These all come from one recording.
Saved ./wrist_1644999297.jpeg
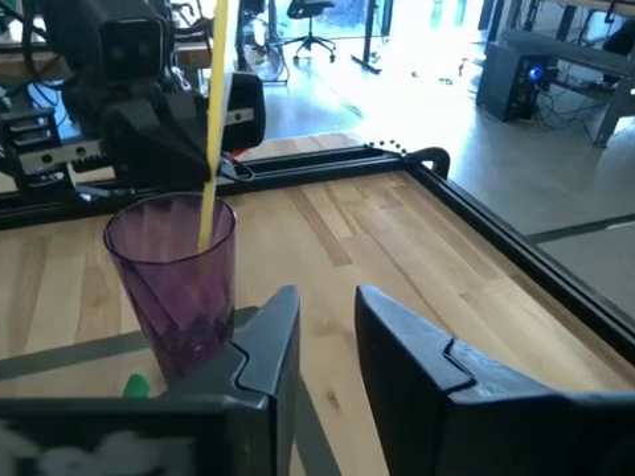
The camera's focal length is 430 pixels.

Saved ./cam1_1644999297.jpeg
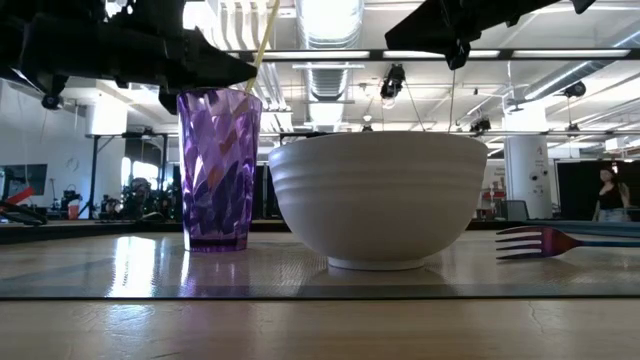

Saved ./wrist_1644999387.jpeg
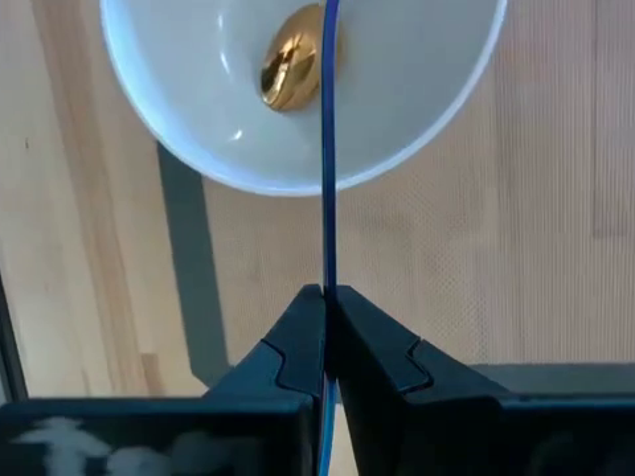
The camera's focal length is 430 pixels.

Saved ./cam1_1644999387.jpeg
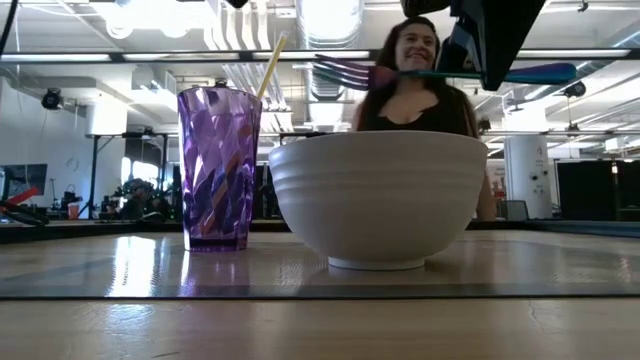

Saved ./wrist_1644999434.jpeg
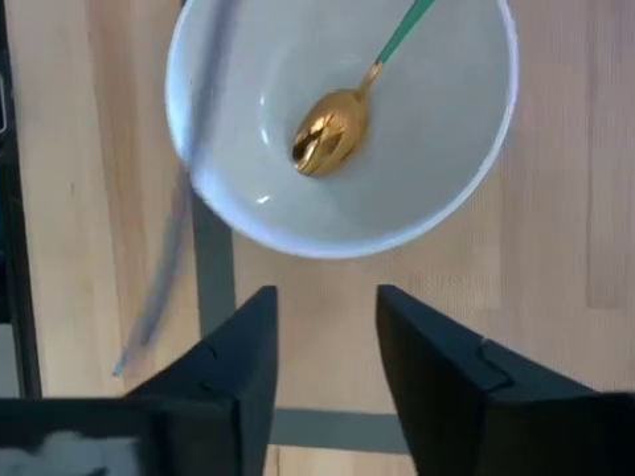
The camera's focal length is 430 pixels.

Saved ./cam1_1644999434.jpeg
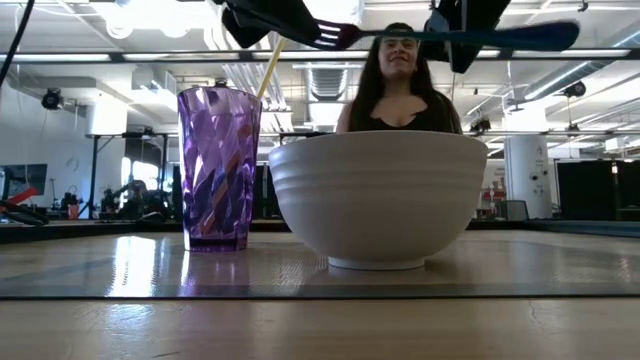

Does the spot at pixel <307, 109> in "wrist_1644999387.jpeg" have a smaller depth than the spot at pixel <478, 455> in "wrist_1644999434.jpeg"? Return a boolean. false
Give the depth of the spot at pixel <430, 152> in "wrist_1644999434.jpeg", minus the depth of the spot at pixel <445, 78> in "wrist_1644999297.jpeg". -3.772 m
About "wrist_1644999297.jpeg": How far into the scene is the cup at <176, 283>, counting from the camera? 0.274 m
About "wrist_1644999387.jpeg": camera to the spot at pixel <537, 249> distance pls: 0.228 m
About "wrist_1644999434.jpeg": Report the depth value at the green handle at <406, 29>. 0.193 m
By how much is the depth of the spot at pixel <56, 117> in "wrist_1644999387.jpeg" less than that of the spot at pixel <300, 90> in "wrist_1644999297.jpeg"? 3.466 m
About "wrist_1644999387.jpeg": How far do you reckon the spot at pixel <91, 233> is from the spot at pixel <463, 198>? 0.223 m
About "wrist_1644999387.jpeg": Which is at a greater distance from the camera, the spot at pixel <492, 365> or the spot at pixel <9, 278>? the spot at pixel <9, 278>
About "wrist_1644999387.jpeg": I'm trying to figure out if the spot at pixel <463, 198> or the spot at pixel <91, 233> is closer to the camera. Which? the spot at pixel <463, 198>
